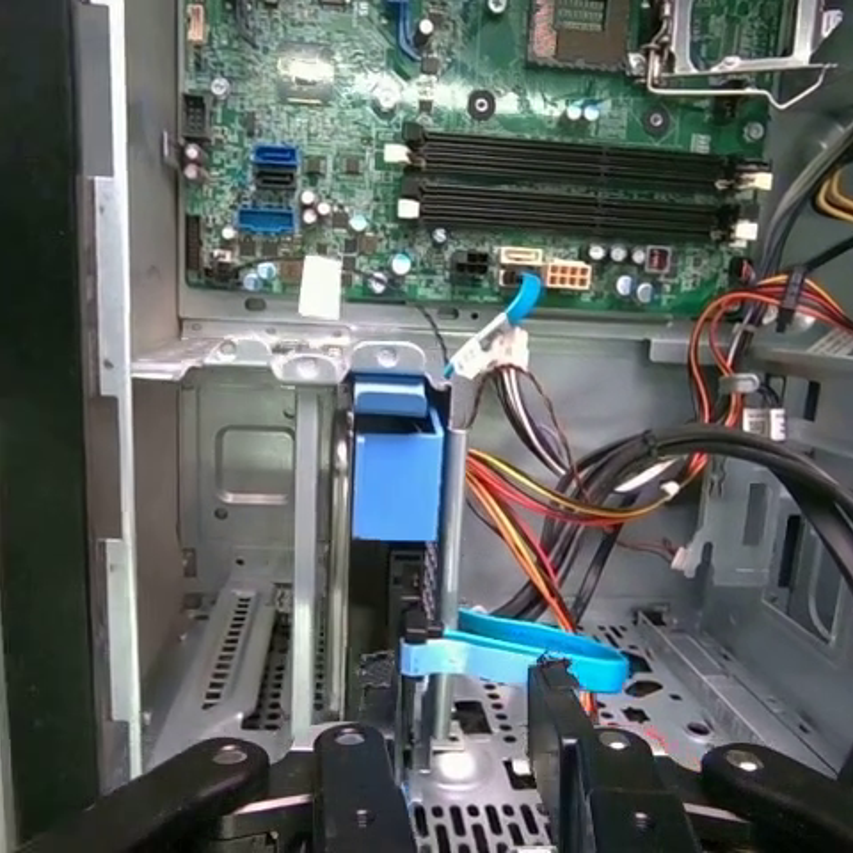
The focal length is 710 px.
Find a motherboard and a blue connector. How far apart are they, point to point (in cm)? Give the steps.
Motherboard: at (446, 146), depth: about 28.7 cm
Blue connector: at (253, 221), depth: about 28.8 cm
Gap in the image plane: about 8.5 cm
Depth gap = 28.8 - 28.7 = 0.1 cm
Total distance = sqrt(gap in the image plane^2 + depth gap^2) = sqrt(8.5^2 + 0.1^2) = 8.5 cm
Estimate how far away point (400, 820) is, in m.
0.087
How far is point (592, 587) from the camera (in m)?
0.339
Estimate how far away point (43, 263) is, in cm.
13.8
